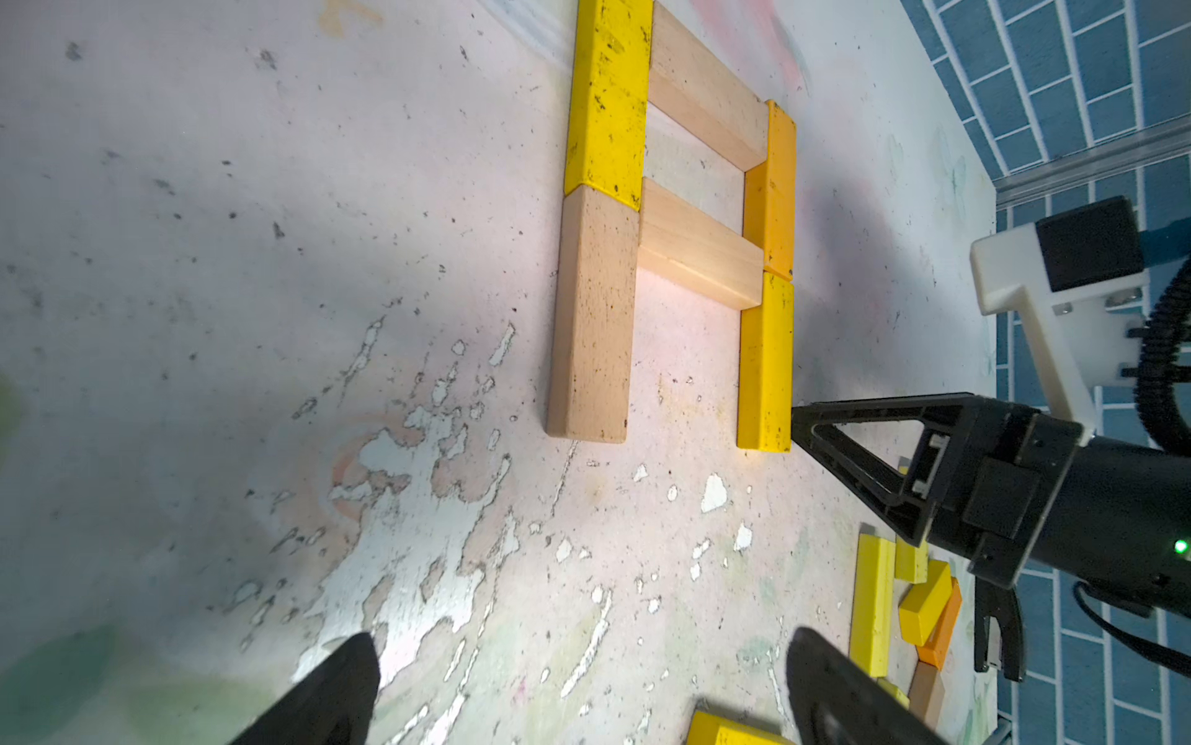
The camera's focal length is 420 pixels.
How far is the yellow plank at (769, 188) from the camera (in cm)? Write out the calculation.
Actual size: about 9.1 cm
Edge pixels: (767, 270), (773, 101)
Size in the image = sqrt((773 - 767)^2 + (270 - 101)^2) = 169 px
Distance from the camera = focal length * actual size / size in the image = 420 * 9.1 / 169 = 22.6 cm
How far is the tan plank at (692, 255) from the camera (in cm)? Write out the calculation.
Actual size: about 3.4 cm
Edge pixels: (676, 282), (715, 220)
Size in the image = sqrt((715 - 676)^2 + (282 - 220)^2) = 73 px
Distance from the camera = focal length * actual size / size in the image = 420 * 3.4 / 73 = 19.6 cm
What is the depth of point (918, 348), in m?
0.40
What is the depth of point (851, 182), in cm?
32.6
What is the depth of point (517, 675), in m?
0.15
